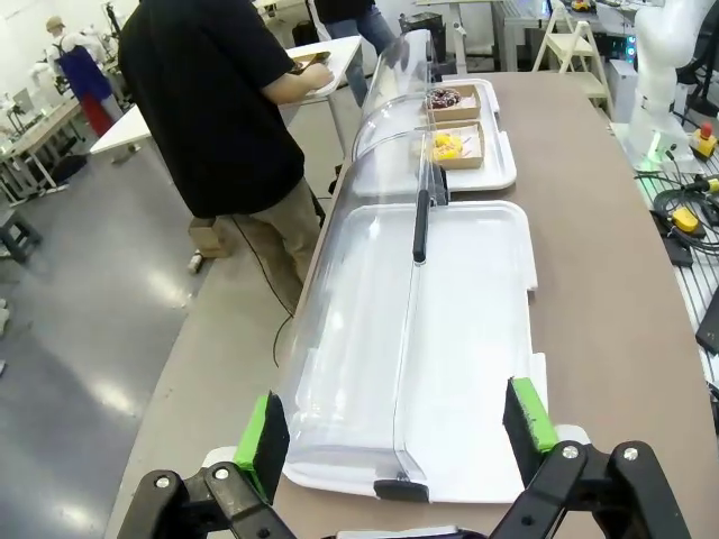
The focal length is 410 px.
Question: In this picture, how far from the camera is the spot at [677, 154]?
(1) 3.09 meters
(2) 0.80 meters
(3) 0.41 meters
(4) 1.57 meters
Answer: 2

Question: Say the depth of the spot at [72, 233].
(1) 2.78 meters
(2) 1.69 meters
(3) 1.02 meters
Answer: 1

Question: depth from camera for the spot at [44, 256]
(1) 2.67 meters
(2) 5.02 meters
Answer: 1

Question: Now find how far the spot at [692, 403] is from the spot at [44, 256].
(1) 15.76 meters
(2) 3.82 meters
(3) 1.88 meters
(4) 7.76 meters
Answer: 2

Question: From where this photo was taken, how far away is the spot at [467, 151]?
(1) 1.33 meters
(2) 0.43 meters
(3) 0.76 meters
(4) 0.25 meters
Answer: 3

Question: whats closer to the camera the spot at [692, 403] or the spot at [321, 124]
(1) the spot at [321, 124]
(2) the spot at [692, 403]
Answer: 2

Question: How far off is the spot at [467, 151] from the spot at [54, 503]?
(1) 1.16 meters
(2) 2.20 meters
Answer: 2

